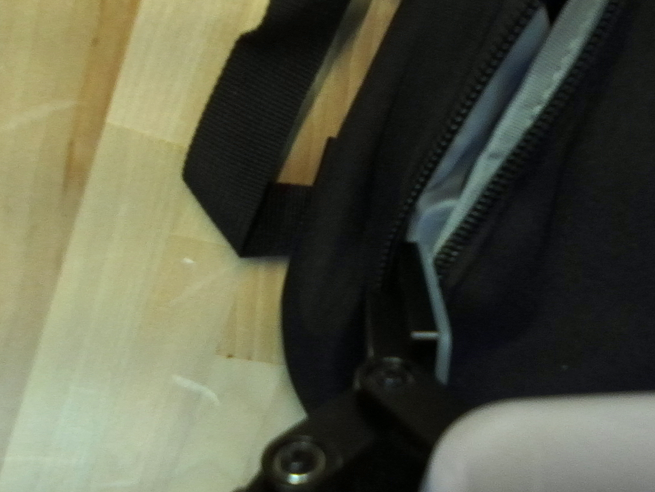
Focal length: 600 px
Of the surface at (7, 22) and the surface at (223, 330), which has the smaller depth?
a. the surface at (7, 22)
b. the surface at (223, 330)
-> a. the surface at (7, 22)
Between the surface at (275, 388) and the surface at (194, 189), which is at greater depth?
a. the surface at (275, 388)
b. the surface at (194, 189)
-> a. the surface at (275, 388)
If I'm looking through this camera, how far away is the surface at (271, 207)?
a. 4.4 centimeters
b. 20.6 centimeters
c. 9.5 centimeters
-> b. 20.6 centimeters
